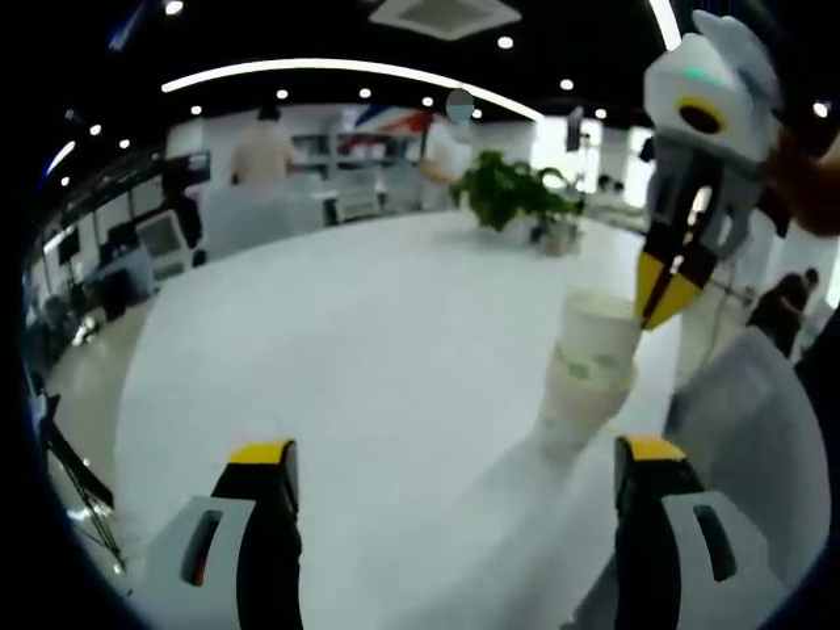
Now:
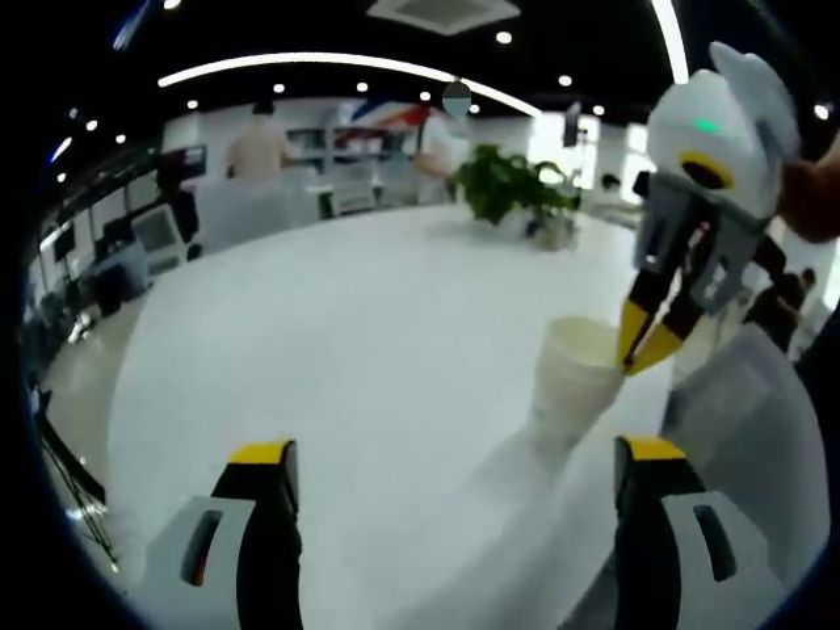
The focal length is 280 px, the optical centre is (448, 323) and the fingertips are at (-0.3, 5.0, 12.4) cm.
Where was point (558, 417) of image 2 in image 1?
[567, 424]
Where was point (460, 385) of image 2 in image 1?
[467, 392]
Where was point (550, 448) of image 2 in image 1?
[558, 453]
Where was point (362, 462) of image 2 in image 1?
[369, 467]
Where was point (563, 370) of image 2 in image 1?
[573, 373]
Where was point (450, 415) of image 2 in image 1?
[458, 422]
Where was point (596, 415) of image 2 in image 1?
[603, 421]
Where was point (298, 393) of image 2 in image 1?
[303, 397]
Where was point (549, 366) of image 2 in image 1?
[558, 373]
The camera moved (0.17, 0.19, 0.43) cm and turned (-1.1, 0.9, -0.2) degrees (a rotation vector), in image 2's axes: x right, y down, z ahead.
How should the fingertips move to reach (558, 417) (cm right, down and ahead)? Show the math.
Match in image 1: (567, 424)
Lens distortion: too large to triangulate
Estimated depth ≈ 19.3 cm
Right of the camera ≈ 8.4 cm
Down from the camera ≈ 7.1 cm
Offset = (right, down, depth) − fingertips = (8.4, 7.1, 19.3) − (-0.3, 5.0, 12.4) = (8.7, 2.1, 6.9) cm
Between the fingers? no
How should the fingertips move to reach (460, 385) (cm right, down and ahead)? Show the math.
Match in image 1: (467, 392)
Lens distortion: small
Corrected for the turn = (467, 392) rotated by (1.1, -0.9, 0.2) degrees = (462, 386)
Parallax in x = 462 − 460 = 2 px, too small to triangulate
Estimated depth ≈ 30.9 cm
Right of the camera = (x − centre x) × depth ÷ focal length = (460 − 448) × 30.9 ÷ 280 = 1.3 cm
Down from the camera = (y − centre y) × depth ÷ focal length = (385 − 323) × 30.9 ÷ 280 = 6.8 cm
Offset = (right, down, depth) − fingertips = (1.3, 6.8, 30.9) − (-0.3, 5.0, 12.4) = (1.6, 1.8, 18.5) cm
Between the fingers? no
